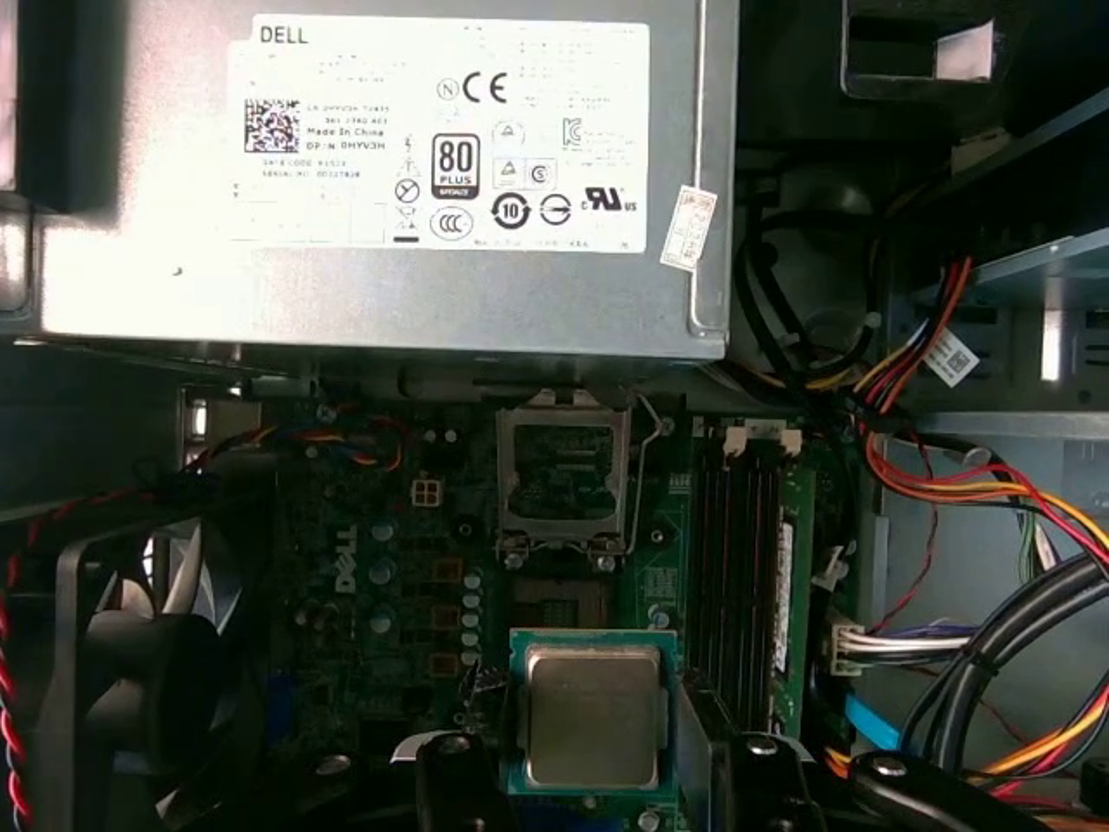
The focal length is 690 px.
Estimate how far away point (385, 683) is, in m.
0.27
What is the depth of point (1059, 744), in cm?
20.6
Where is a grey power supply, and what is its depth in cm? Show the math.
Location: (482, 177)
Endpoints: (77, 162), (730, 183)
Size in the image = √((730 - 77)² + (183 - 162)²) = 653 px
Actual size ≈ 12.1 cm
Depth = focal length × actual size / size in the image = 690 × 12.1 / 653 = 12.8 cm
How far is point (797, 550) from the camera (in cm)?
24.3
